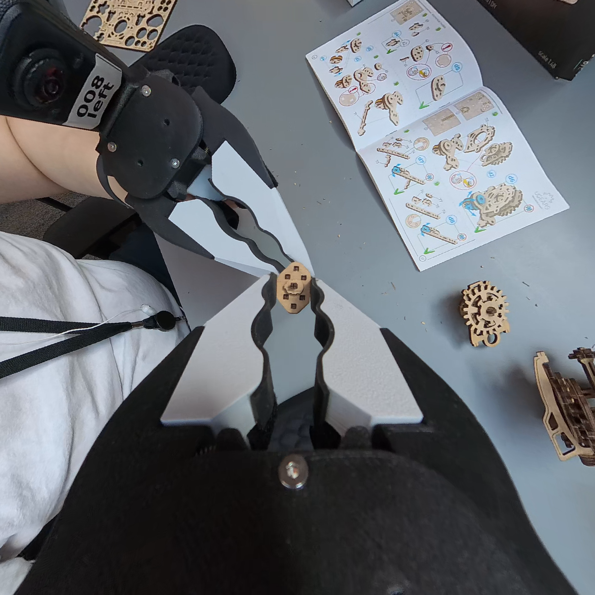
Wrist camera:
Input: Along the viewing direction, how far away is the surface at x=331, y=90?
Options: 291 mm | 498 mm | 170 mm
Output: 291 mm
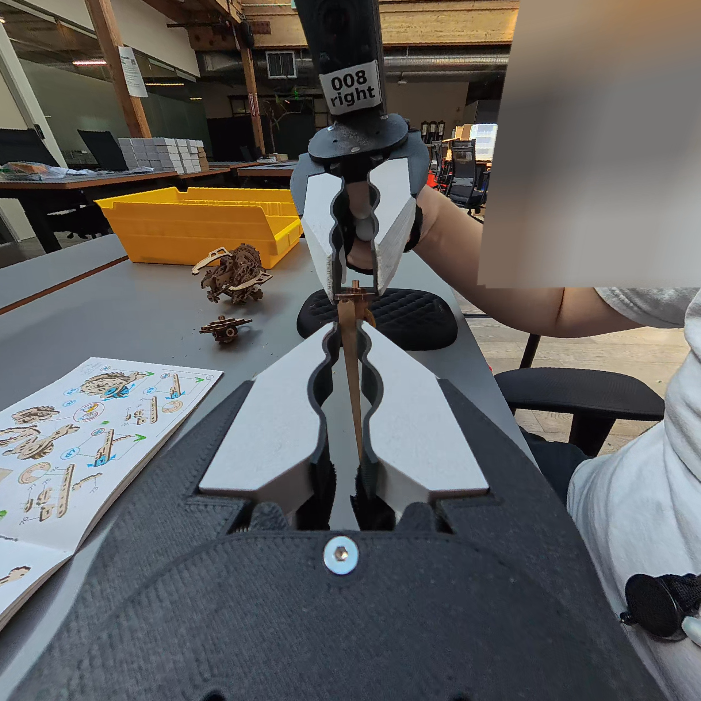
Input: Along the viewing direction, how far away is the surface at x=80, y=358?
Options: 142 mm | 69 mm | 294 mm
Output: 294 mm
